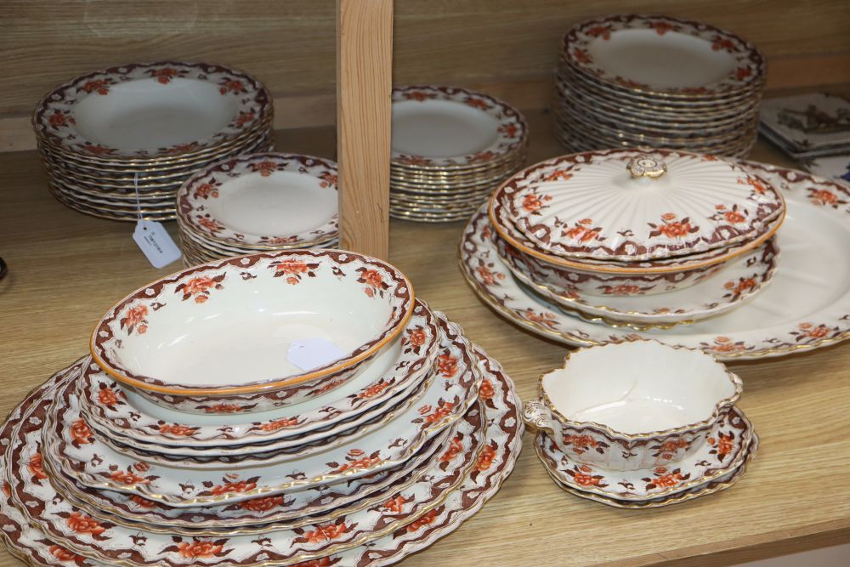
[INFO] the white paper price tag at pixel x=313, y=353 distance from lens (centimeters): 126.6
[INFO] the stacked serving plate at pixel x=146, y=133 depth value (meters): 1.617
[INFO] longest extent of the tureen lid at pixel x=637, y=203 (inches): 9.9
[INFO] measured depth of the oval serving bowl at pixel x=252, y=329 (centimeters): 129.6
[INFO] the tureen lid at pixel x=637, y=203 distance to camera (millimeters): 1388
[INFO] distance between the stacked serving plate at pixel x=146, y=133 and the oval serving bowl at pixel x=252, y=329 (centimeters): 40.0
